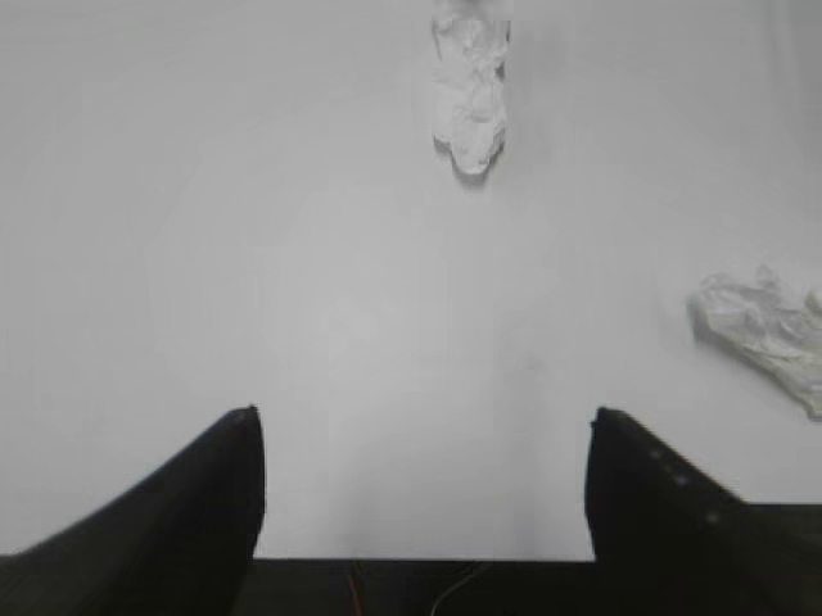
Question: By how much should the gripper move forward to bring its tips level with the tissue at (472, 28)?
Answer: Something like 252 millimetres.

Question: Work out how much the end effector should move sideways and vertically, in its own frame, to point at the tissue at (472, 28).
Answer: It's 27 millimetres right and 79 millimetres up in the gripper's frame.

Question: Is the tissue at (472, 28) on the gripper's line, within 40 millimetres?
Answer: Nope.

